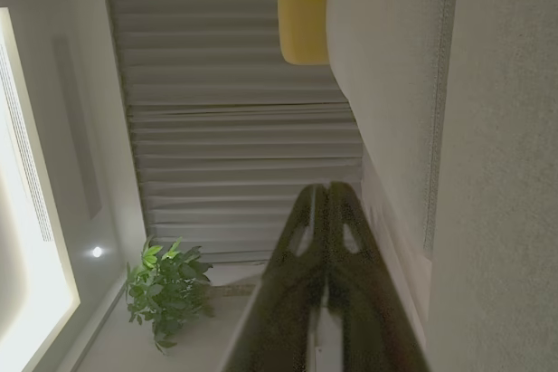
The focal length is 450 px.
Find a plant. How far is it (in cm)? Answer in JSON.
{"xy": [166, 285], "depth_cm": 336.3}
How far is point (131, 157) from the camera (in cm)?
390.9
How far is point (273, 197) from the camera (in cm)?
410.2
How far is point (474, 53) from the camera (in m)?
0.312
